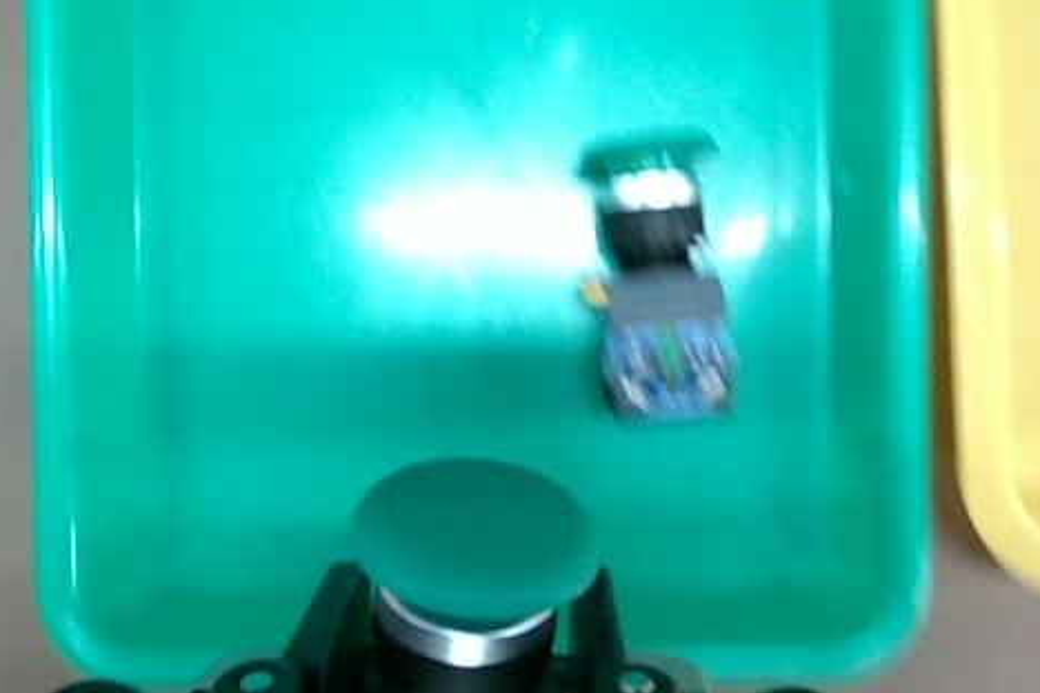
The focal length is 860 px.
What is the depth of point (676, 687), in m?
0.117
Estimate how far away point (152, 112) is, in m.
0.262
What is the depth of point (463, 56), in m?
0.262
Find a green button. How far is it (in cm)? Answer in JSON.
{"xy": [472, 536], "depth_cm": 13.3}
